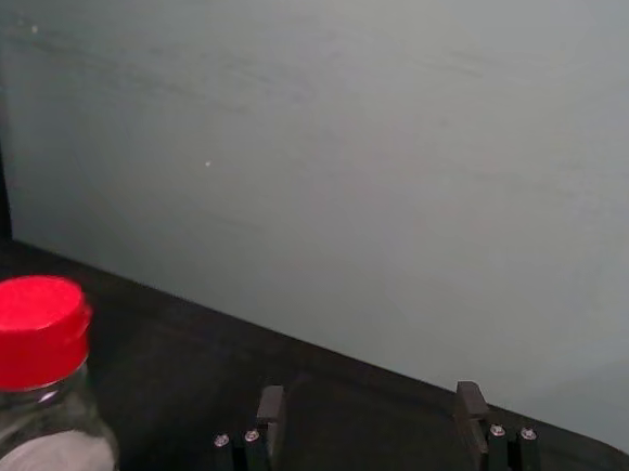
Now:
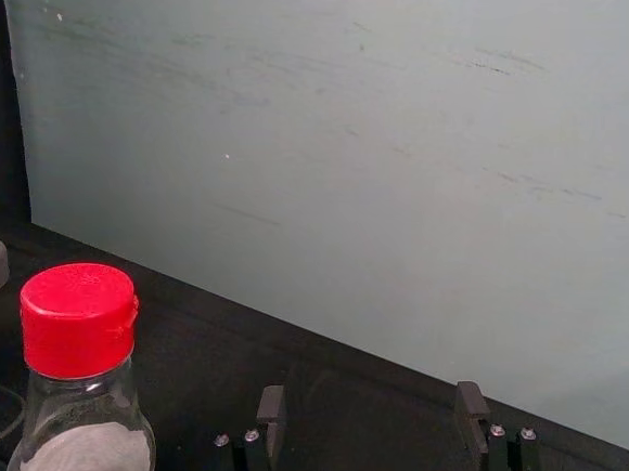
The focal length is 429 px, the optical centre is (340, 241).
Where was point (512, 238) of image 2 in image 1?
[491, 236]
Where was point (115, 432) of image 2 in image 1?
[75, 441]
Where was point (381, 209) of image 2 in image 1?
[361, 212]
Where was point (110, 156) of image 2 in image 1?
[90, 167]
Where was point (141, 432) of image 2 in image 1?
[103, 439]
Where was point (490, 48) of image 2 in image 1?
[461, 50]
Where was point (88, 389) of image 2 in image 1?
[41, 399]
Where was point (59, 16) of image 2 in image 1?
[34, 29]
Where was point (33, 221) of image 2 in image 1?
[13, 235]
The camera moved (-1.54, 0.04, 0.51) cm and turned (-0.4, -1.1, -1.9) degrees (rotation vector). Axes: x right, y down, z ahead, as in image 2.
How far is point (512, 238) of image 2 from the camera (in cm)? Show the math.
Same point in image 1: (491, 236)
Lens distortion: small
With the camera's turn undone = (491, 236) rotated by (0.4, 1.1, 1.9) degrees = (500, 238)
Disparity in x = 500 − 512 = -12 px
Pixels from centre = 500 − 340 = 160 px
Depth = (focal length × move right − pixels from centre × move ahead) ÷ disparity = (429 × (-1.54) − 160 × 0.51) ÷ (-12) = (-660.66 − 81.6) ÷ (-12) = -742.26 ÷ (-12) = 61.9 cm
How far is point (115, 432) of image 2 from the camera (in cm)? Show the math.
Same point in image 1: (75, 441)
Lens distortion: small
With the camera's turn undone = (75, 441) rotated by (0.4, 1.1, 1.9) degrees = (81, 426)
Disparity in x = 81 − 115 = -34 px
Pixels from centre = 81 − 340 = -259 px
Depth = (focal length × move right − pixels from centre × move ahead) ÷ disparity = (429 × (-1.54) − (-259) × 0.51) ÷ (-34) = (-660.66 − (-132.09)) ÷ (-34) = -528.57 ÷ (-34) = 15.5 cm
